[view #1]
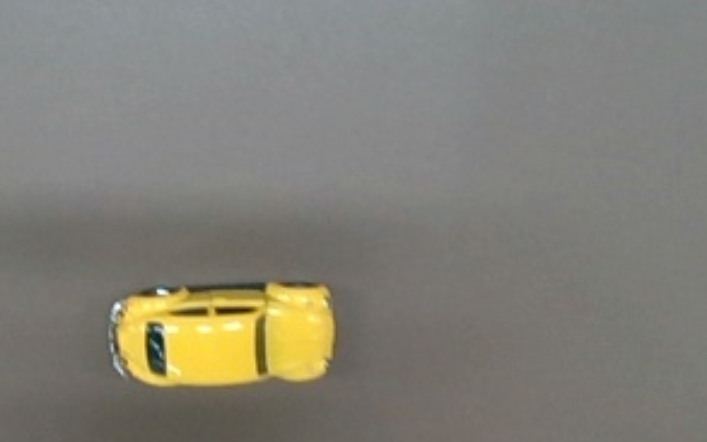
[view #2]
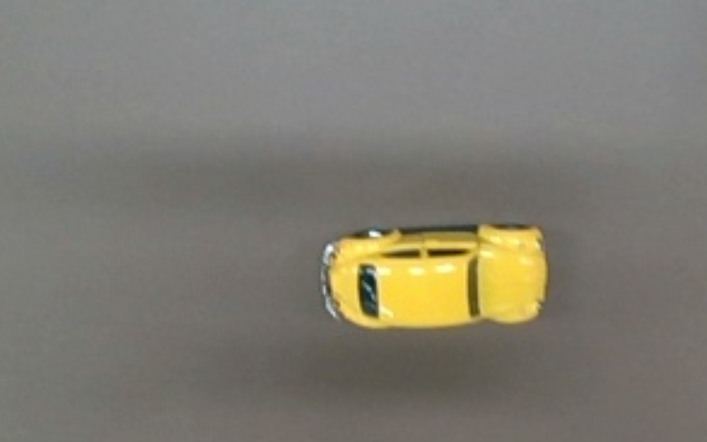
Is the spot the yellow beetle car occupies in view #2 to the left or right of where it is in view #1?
Right.
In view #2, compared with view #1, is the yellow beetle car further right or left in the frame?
Right.
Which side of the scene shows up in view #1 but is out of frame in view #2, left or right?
Right.
